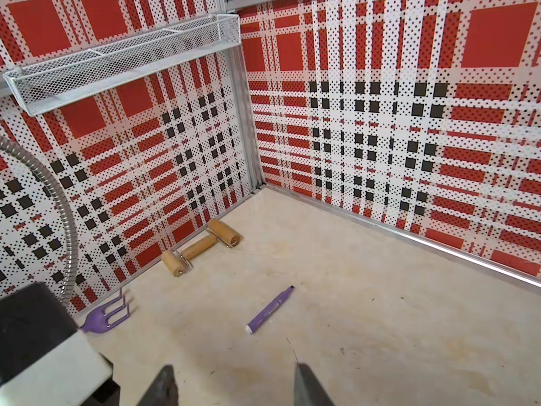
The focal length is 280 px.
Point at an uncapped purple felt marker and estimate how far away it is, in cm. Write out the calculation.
Position in the image: (269, 310)
Edge pixels: (247, 332), (293, 286)
Apparent span = sqrt((293 - 247)**2 + (332 - 286)**2) = 65 px
True span ~ 12.2 cm
Depth = focal length * true span / apparent span = 280 * 12.2 / 65 = 52.6 cm
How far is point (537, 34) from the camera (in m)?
0.361
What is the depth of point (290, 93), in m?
0.687
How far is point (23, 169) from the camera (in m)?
0.530
